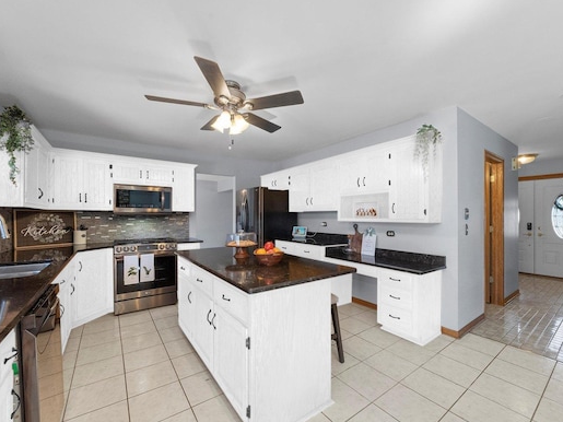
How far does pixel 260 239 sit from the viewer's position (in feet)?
14.9

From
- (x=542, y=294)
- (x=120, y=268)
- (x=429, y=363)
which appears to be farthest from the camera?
(x=542, y=294)

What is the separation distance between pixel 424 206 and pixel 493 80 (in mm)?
1232

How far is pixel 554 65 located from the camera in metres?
2.02

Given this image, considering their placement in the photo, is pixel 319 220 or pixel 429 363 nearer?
pixel 429 363

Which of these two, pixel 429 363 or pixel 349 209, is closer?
pixel 429 363

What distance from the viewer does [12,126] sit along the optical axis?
2.47 m

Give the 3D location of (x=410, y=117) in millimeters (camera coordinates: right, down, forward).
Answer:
(1536, -1103, 3135)

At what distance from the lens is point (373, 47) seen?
1.88 m

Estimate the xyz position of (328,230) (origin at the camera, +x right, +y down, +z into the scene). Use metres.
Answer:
(0.82, 0.34, 4.57)

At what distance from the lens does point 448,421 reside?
1.65 m

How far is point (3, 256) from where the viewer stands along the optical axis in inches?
108

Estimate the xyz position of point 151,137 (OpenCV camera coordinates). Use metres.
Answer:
(-1.91, -1.08, 3.97)

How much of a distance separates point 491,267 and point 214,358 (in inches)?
158

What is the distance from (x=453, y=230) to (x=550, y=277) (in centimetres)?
468

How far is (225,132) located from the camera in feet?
12.3

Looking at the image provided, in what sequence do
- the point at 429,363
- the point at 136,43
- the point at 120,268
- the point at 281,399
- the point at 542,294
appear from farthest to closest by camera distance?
1. the point at 542,294
2. the point at 120,268
3. the point at 429,363
4. the point at 136,43
5. the point at 281,399

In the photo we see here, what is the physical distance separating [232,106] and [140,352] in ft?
8.07

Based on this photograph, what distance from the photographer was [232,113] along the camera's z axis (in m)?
2.26

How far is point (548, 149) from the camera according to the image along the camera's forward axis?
14.5 ft

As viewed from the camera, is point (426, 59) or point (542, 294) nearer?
point (426, 59)

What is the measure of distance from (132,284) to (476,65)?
14.5ft

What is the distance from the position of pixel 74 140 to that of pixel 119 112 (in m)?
1.44
